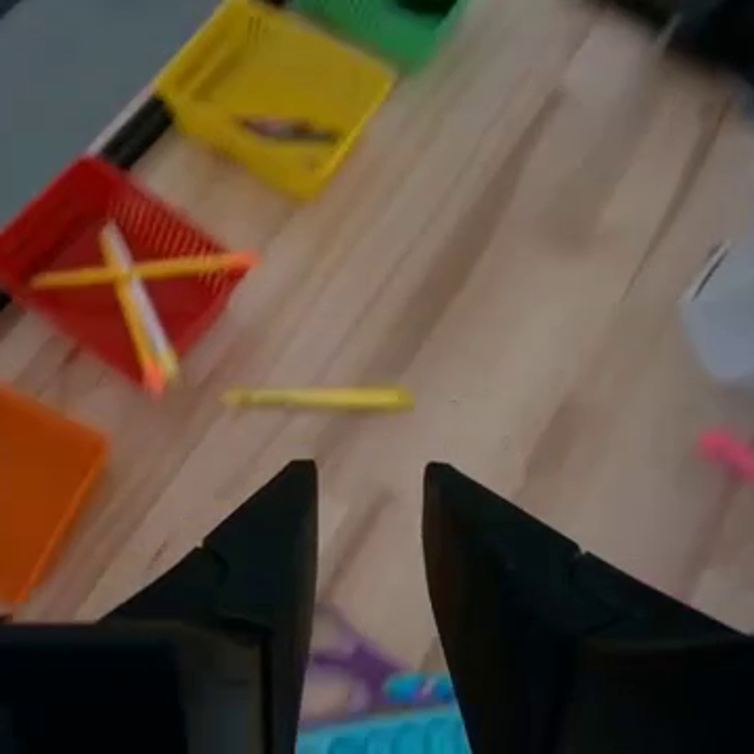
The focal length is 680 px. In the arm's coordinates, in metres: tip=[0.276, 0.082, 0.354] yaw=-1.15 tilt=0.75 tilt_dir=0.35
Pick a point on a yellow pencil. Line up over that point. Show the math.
Yellow pencil: pixel (237, 260)
Going straight down, the gripper lands at: (298, 628)
Offset right in the picture ≈ -0.046 m
Offset up in the picture ≈ 0.227 m
Picture right, in the arm's axes = (cos(yaw), sin(yaw)) = (cos(-1.15), sin(-1.15)) = (0.408, -0.913)
Picture up, in the arm's axes = (-sin(yaw), cos(yaw)) = (0.913, 0.408)
Move = offset right × picture right + offset up × picture up = -0.046 × (0.408, -0.913) + 0.227 × (0.913, 0.408) = (0.188, 0.135) m
Target = tip + move = (0.276, 0.082) + (0.188, 0.135) = (0.464, 0.217) m
Distance to move = √(0.188² + 0.135²) = 0.231 m
Lined up to begin with (within 0.02 m)? 0.231 ≥ 0.02, so no
